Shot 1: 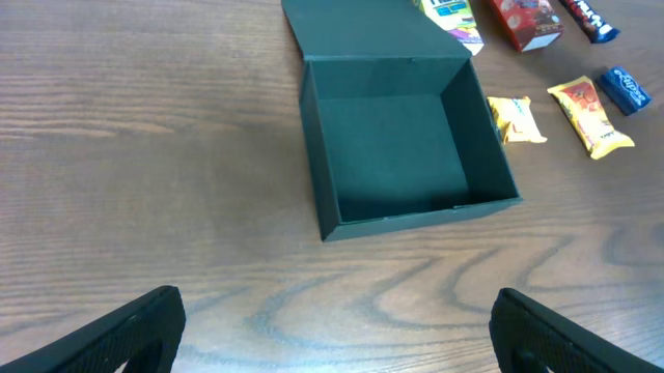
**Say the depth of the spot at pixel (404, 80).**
Approx. 16.3 inches.

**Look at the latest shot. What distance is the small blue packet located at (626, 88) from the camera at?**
Approx. 20.2 inches.

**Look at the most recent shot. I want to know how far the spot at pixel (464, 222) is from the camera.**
Approx. 16.2 inches.

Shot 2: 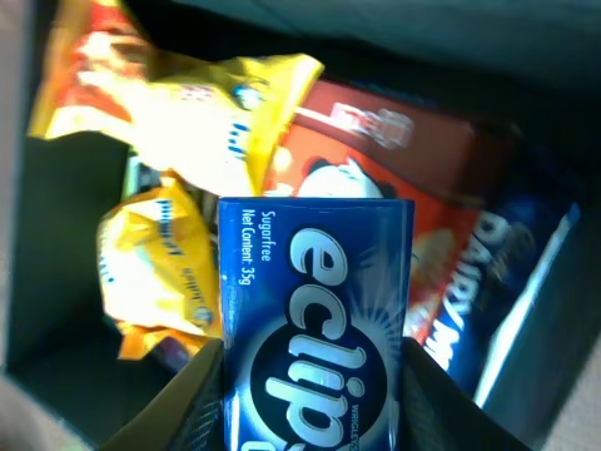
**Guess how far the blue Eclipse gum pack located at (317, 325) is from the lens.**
Approx. 3.0 inches.

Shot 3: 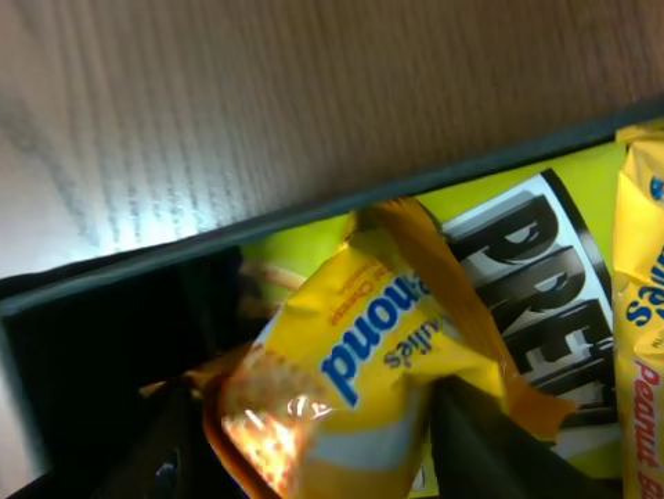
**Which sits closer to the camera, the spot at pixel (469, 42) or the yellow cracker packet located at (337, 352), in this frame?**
The yellow cracker packet located at (337, 352).

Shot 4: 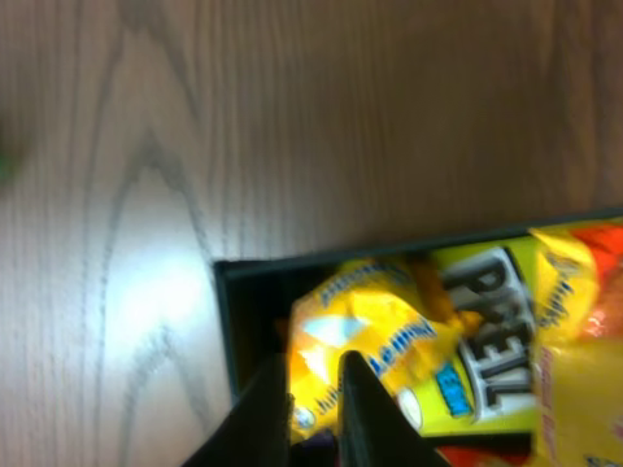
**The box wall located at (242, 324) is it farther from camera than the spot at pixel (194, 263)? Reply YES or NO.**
NO.

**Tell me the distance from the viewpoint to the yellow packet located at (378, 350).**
Approx. 5.4 inches.

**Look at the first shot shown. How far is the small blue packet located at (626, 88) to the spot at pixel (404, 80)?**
Approx. 14.8 inches.

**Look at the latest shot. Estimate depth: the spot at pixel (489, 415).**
Approx. 6.6 inches.

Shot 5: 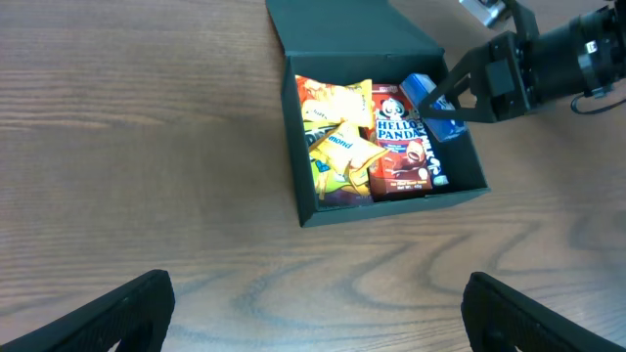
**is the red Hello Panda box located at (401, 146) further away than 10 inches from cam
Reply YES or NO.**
YES.

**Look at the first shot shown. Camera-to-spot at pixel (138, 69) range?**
Approx. 15.7 inches.

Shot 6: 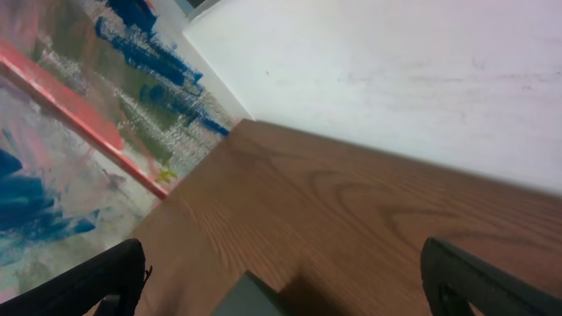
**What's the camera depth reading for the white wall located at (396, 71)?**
Approx. 16.0 inches.

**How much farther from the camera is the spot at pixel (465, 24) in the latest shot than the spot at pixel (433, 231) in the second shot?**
6.8 inches.

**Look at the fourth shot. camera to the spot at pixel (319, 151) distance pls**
Approx. 8.8 inches.

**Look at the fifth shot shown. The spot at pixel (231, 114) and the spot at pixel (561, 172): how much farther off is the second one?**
Approx. 2.6 inches.

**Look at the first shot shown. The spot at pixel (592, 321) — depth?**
Approx. 15.7 inches.

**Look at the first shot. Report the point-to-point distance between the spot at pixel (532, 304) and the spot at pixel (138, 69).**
Approx. 18.0 inches.

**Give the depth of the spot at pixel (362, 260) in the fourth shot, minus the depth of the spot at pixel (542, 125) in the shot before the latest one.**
-13.2 inches.

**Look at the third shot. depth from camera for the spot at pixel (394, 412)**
Approx. 3.2 inches.

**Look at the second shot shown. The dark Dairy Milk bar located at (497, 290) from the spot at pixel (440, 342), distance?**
Approx. 1.0 inches.

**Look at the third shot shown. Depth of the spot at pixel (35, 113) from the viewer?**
Approx. 6.2 inches.

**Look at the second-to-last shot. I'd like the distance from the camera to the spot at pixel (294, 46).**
Approx. 14.2 inches.

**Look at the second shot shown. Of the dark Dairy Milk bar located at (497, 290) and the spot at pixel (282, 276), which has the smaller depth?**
The spot at pixel (282, 276).

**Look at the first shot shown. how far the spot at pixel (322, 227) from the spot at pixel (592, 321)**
Approx. 13.6 inches.

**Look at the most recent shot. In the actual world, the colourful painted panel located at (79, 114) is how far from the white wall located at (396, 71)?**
Approx. 34.5 inches.

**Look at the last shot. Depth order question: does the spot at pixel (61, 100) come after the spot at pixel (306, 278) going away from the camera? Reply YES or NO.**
YES.

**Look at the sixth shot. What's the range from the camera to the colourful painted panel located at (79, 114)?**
Approx. 33.1 inches.

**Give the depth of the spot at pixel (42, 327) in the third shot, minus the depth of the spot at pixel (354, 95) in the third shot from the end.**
-5.6 inches.

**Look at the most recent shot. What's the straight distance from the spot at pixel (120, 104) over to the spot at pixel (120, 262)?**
Approx. 37.1 inches.

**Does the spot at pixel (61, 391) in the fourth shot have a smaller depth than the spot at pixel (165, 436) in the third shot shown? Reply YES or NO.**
NO.

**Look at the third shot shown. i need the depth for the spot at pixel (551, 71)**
Approx. 5.1 inches.

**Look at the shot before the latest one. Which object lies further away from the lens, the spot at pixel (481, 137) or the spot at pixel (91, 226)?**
The spot at pixel (481, 137).

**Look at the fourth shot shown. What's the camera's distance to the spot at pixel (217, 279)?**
Approx. 5.7 inches.

